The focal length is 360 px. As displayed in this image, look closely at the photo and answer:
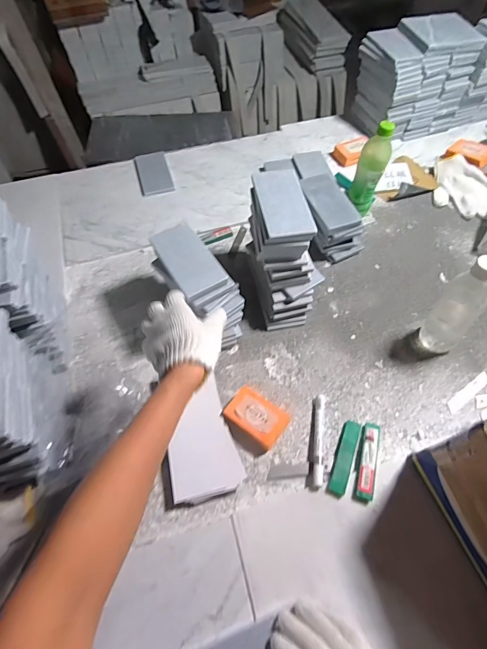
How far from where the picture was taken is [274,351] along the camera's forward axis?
0.682 m

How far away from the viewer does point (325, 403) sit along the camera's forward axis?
24.52 inches

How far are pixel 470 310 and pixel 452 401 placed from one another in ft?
0.529

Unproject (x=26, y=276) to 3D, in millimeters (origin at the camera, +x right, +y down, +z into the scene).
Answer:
(-324, -72, 542)

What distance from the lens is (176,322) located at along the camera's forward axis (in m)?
0.430

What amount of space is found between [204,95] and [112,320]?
5.082 feet

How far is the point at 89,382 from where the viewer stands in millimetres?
653

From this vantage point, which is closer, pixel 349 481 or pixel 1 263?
pixel 1 263

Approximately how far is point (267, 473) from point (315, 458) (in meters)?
0.078

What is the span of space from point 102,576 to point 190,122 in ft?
4.597

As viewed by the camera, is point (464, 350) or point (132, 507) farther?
point (464, 350)

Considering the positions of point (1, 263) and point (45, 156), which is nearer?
point (1, 263)

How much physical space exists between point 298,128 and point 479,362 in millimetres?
761

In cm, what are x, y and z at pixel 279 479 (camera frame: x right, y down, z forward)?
(5.5, 24.0, 57.0)

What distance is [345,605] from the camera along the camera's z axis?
48.2cm

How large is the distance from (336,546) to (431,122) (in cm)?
106.4

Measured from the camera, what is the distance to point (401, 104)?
90.5cm

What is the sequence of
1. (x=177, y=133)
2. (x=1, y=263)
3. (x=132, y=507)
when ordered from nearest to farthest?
(x=132, y=507), (x=1, y=263), (x=177, y=133)

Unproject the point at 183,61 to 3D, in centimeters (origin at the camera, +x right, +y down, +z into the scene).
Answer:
(-30.2, -132.7, 177.5)

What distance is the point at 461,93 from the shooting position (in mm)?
940

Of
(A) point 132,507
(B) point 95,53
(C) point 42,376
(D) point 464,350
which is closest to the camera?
(A) point 132,507

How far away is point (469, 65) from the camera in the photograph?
34.79 inches

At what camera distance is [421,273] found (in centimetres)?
76.6
